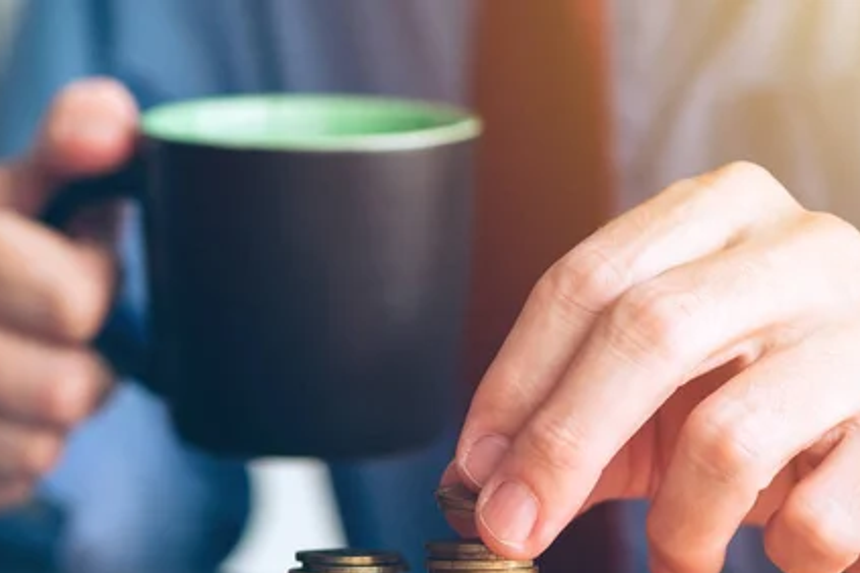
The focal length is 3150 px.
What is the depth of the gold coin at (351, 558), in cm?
60.6
